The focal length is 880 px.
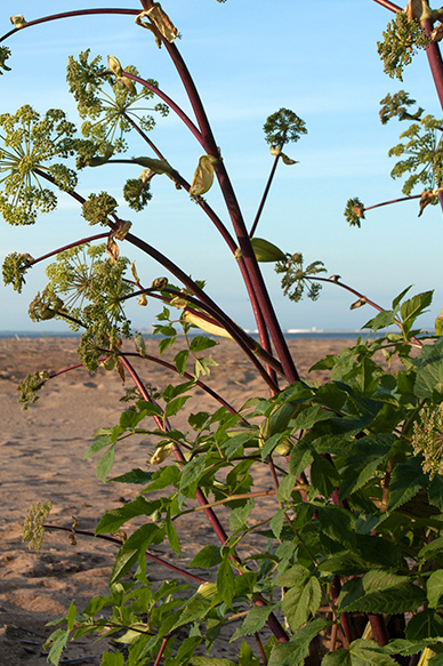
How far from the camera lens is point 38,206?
1643 millimetres

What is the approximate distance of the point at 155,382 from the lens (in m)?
12.6

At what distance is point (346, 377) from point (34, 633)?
8.94 ft

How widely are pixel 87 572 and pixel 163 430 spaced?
3.29 meters

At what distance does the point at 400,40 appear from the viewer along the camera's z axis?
153cm

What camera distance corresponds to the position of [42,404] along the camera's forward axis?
12.7m

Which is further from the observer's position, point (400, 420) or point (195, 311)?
point (195, 311)

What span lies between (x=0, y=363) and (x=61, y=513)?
8.66 m

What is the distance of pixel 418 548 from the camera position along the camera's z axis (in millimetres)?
1623

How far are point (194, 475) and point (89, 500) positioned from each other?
557 centimetres

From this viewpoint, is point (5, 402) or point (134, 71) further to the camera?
point (5, 402)

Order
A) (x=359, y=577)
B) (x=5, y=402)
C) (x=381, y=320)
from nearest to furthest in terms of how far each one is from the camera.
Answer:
(x=359, y=577)
(x=381, y=320)
(x=5, y=402)

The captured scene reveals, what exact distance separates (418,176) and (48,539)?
13.3 feet

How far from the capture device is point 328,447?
1.32 metres

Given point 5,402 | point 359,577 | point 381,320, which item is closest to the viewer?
point 359,577

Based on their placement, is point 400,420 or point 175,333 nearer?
point 400,420

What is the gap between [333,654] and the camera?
1.41 meters

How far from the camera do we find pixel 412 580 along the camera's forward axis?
1.41m

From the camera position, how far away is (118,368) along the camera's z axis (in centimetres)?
187

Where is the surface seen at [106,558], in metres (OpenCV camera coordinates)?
(-0.68, 1.32, 5.25)

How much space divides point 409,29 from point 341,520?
85 centimetres

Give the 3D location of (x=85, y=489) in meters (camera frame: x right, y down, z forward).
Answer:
(-1.13, 1.29, 7.36)

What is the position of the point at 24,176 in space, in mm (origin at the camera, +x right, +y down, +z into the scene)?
(-366, -291, 1614)
